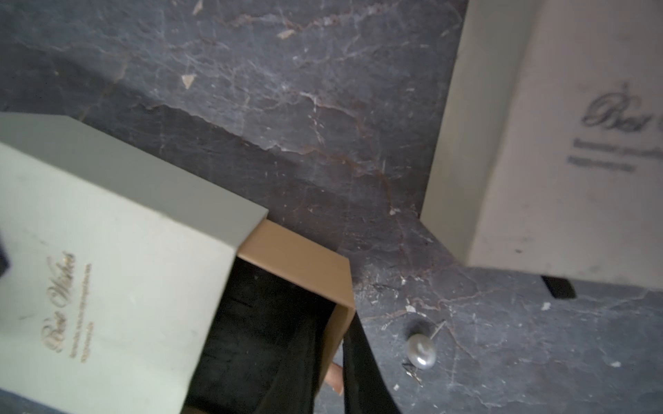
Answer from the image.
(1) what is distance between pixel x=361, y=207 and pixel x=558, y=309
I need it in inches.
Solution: Around 4.2 inches, point to point.
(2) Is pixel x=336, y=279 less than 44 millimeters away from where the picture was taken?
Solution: no
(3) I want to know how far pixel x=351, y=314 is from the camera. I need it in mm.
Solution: Roughly 78 millimeters from the viewpoint.
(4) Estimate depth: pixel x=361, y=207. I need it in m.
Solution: 0.102 meters or so.
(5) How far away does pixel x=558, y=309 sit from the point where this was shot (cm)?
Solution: 11.2 centimeters, roughly.
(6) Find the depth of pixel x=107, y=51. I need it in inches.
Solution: The camera is 3.6 inches from pixel x=107, y=51.
